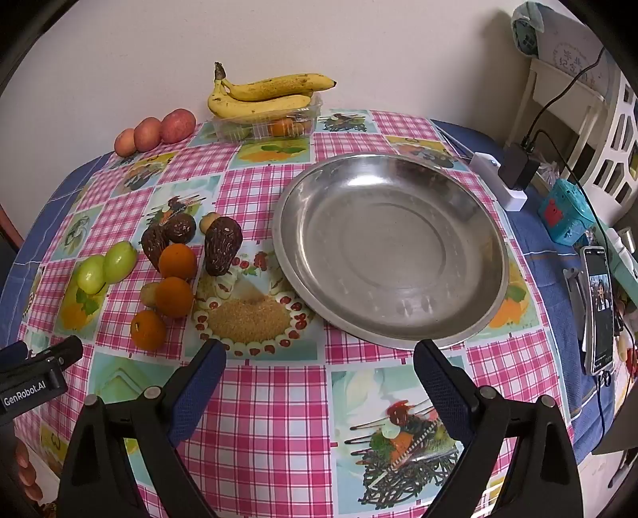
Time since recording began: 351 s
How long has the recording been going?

351 seconds

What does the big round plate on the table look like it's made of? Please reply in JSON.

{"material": "metal"}

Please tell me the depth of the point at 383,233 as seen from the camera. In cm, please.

Its depth is about 25 cm.

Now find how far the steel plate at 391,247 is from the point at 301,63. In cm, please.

Looks like 43 cm.

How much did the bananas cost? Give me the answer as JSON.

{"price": null, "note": "can't tell from the photo"}

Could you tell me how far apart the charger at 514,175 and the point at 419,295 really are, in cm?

It's about 25 cm.

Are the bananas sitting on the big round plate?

No, they are resting on a clear plastic container.

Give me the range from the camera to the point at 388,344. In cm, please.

Estimated at 15 cm.

